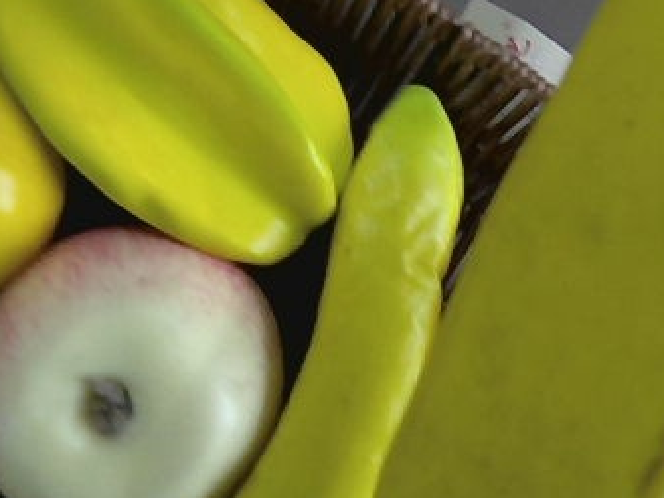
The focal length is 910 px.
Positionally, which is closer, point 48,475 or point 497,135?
point 48,475

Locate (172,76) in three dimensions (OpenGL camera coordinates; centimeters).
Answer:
(-3.8, 4.1, -22.0)

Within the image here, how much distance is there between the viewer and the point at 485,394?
10.7 cm

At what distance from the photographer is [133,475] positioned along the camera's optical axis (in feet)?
0.70

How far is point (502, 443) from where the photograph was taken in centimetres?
10.4

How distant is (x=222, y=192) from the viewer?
22.8cm

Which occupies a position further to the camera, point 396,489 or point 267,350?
point 267,350

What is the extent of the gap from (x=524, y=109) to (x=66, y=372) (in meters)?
0.14

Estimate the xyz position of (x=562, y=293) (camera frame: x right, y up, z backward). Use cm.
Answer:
(2.6, -0.5, -10.2)

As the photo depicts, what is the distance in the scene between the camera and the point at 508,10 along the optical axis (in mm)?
299

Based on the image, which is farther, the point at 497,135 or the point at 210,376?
the point at 497,135

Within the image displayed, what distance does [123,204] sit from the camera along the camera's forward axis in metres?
0.23

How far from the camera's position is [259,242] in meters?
0.23

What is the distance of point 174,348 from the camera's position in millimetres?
214

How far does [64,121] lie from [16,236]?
29 mm

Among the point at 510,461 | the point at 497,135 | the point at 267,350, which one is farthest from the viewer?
the point at 497,135

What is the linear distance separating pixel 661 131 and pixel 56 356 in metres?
0.15

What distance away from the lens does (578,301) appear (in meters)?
0.10

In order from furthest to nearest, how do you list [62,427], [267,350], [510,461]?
[267,350], [62,427], [510,461]

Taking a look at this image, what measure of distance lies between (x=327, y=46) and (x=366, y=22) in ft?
0.05

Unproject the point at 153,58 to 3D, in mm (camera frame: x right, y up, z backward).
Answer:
(-42, 45, -219)

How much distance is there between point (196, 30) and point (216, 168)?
3.3 cm

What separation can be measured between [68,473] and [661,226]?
0.16 meters
